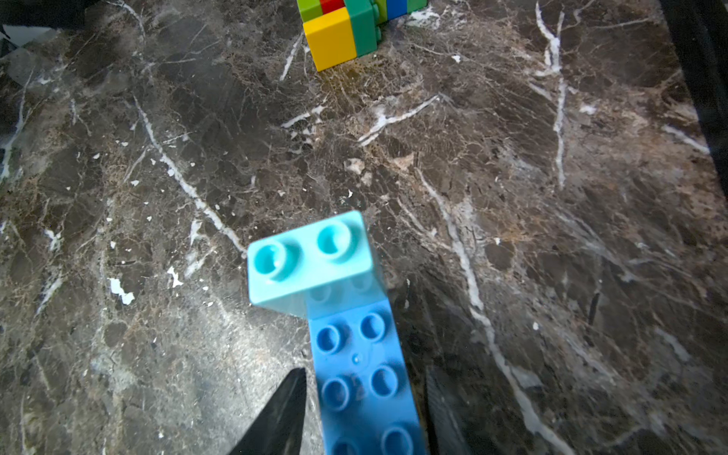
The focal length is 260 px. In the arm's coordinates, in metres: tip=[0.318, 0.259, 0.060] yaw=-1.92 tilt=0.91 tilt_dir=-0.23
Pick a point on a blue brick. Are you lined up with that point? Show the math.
Blue brick: at (370, 419)
Where the gripper would land, going straight down: (361, 379)
Error right in the image ≈ 0.004 m
Error up in the image ≈ -0.009 m
Image right, in the arm's axes = (cos(yaw), sin(yaw)) = (cos(-1.92), sin(-1.92)) = (-0.342, -0.940)
Image up, in the arm's axes = (-sin(yaw), cos(yaw)) = (0.940, -0.342)
Move = error right × image right + error up × image up = 0.004 × (-0.342, -0.940) + (-0.009) × (0.940, -0.342) = (-0.010, -0.001) m
Target = tip + move = (0.318, 0.259) + (-0.010, -0.001) = (0.308, 0.258) m
Distance to move = √((-0.010)² + (-0.001)²) = 0.010 m
Lined up (within 0.02 m)? 0.010 < 0.02, so yes
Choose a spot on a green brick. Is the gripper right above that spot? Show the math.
Green brick: at (309, 14)
Where the gripper would land, going straight down: (361, 379)
Error right in the image ≈ -0.051 m
Error up in the image ≈ 0.262 m
Image right, in the arm's axes = (cos(yaw), sin(yaw)) = (cos(-1.92), sin(-1.92)) = (-0.342, -0.940)
Image up, in the arm's axes = (-sin(yaw), cos(yaw)) = (0.940, -0.342)
Move = error right × image right + error up × image up = -0.051 × (-0.342, -0.940) + 0.262 × (0.940, -0.342) = (0.264, -0.042) m
Target = tip + move = (0.318, 0.259) + (0.264, -0.042) = (0.582, 0.217) m
Distance to move = √(0.264² + (-0.042)²) = 0.267 m
Lined up (within 0.02 m)? 0.267 ≥ 0.02, so no
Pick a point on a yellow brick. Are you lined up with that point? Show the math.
Yellow brick: at (330, 35)
Where the gripper would land, going straight down: (361, 379)
Error right in the image ≈ -0.031 m
Error up in the image ≈ 0.235 m
Image right, in the arm's axes = (cos(yaw), sin(yaw)) = (cos(-1.92), sin(-1.92)) = (-0.342, -0.940)
Image up, in the arm's axes = (-sin(yaw), cos(yaw)) = (0.940, -0.342)
Move = error right × image right + error up × image up = -0.031 × (-0.342, -0.940) + 0.235 × (0.940, -0.342) = (0.232, -0.051) m
Target = tip + move = (0.318, 0.259) + (0.232, -0.051) = (0.550, 0.208) m
Distance to move = √(0.232² + (-0.051)²) = 0.238 m
Lined up (within 0.02 m)? 0.238 ≥ 0.02, so no
